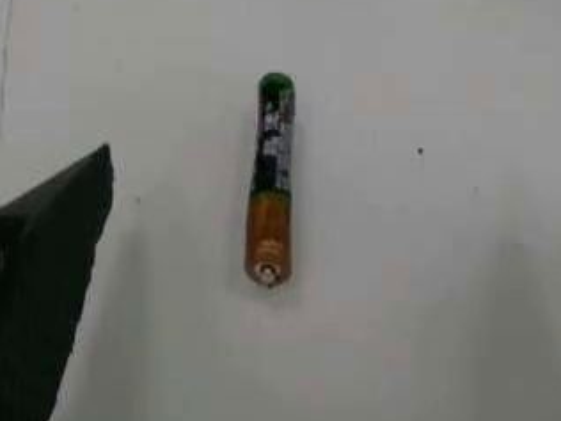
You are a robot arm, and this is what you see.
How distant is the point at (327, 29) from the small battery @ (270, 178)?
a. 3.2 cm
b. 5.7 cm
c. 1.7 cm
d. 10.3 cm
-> b
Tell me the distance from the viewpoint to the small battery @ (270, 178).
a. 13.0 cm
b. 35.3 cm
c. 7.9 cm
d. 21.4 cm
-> a
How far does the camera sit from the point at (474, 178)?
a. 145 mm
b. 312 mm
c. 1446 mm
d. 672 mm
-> a
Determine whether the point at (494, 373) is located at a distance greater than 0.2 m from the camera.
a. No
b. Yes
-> a
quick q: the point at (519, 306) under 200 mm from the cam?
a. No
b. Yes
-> b
